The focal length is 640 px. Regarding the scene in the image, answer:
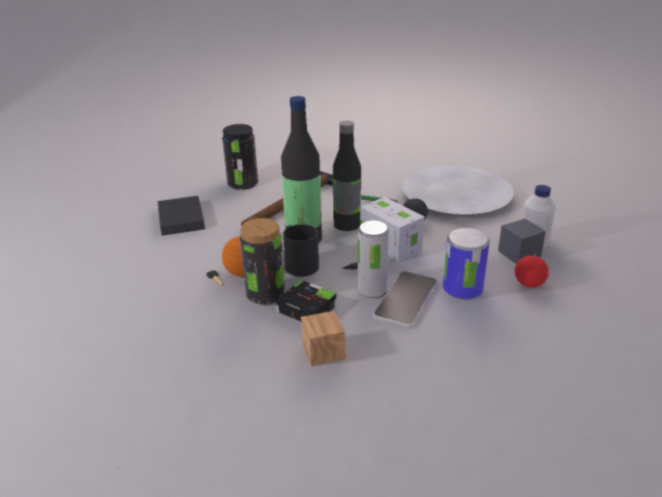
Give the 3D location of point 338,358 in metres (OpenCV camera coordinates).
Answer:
(0.012, 0.175, 1.013)

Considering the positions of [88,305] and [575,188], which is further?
[575,188]

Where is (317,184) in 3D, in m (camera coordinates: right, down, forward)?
(-0.027, -0.125, 1.256)

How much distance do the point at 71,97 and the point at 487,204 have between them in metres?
1.493

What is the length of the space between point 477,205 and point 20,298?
0.962 meters

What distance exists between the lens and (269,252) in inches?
42.75

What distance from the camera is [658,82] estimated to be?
219.7 centimetres

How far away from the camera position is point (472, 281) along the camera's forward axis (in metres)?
1.123

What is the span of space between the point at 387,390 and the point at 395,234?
14.55 inches

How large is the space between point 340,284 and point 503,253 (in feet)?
1.110

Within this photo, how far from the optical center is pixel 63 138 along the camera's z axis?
185.5 centimetres

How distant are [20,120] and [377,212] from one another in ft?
4.335

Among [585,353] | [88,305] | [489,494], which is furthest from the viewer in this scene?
[88,305]

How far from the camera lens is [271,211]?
1.406 meters

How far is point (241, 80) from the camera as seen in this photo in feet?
7.569

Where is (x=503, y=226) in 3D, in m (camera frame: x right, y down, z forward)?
(0.338, -0.044, 1.252)

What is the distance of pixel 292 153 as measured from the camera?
1.214 metres

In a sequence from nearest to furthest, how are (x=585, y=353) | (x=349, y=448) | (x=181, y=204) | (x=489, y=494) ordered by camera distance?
(x=489, y=494) < (x=349, y=448) < (x=585, y=353) < (x=181, y=204)

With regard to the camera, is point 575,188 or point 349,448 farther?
point 575,188

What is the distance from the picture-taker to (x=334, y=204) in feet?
4.425

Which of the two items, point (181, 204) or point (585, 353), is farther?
point (181, 204)

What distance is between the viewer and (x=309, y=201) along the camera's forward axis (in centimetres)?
126.0

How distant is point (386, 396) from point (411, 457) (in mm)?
116
